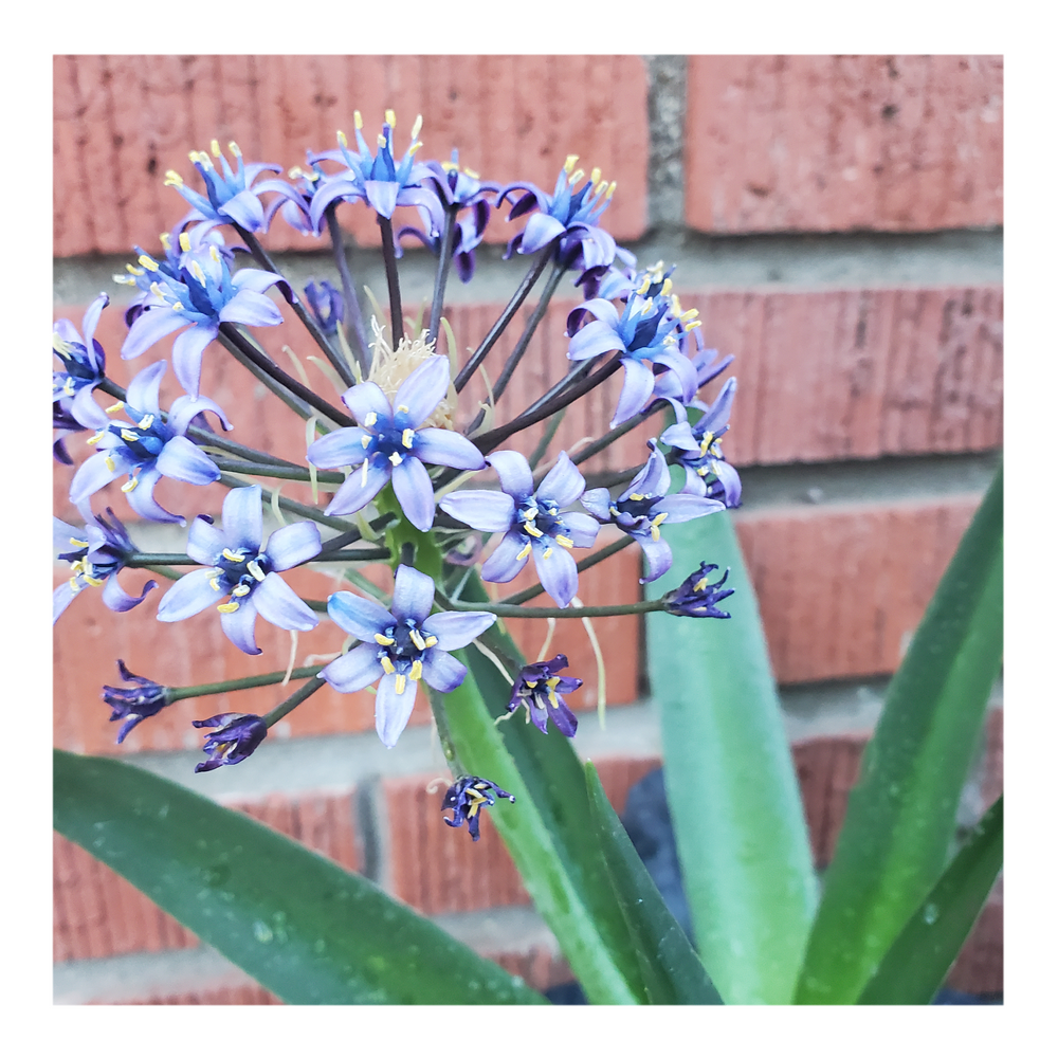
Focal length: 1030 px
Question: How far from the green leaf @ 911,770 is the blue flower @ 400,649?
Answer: roughly 6.6 inches

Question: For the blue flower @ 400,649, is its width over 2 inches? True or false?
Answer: false

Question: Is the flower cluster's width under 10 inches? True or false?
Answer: true

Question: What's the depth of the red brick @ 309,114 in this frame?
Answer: roughly 11.4 inches

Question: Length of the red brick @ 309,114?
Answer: roughly 6.6 inches

